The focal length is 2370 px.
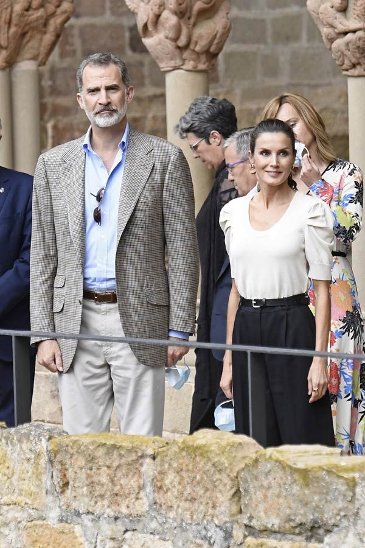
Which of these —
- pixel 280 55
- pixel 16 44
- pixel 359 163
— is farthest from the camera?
pixel 280 55

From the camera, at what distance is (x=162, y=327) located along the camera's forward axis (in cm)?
890

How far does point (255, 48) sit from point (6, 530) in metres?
13.1

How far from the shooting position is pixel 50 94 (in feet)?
73.0

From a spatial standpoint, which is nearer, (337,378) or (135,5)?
(337,378)

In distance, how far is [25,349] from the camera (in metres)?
8.90

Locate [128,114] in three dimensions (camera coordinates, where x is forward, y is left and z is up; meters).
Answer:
(21.67, 0.50, 1.46)

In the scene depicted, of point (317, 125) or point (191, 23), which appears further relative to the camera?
point (191, 23)

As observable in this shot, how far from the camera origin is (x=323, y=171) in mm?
9312

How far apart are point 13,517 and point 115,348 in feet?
2.37

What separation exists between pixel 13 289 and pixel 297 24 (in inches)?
459

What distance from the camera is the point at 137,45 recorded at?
71.9ft

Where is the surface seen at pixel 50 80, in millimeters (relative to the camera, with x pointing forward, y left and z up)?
(22219, 1237, 1814)

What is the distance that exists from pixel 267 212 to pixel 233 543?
142cm

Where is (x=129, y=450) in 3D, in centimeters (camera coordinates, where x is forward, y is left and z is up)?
(797, 18, -59)

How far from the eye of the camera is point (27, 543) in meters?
8.52

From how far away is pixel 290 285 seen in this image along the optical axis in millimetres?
8195

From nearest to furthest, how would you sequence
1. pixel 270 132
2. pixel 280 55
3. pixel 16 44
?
pixel 270 132, pixel 16 44, pixel 280 55

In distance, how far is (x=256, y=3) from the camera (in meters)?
21.2

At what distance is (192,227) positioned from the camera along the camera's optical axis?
889 centimetres

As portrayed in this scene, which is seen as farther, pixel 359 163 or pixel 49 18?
pixel 49 18

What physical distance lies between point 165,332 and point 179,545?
137 cm

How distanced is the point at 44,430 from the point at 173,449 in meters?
0.91
